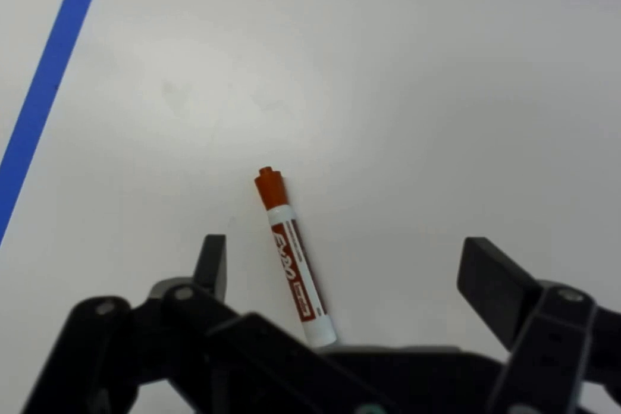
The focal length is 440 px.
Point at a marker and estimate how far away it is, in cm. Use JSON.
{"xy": [310, 306], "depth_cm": 27.6}
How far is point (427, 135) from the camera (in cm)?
28.6
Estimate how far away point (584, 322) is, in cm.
10.2
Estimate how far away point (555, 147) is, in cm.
27.3
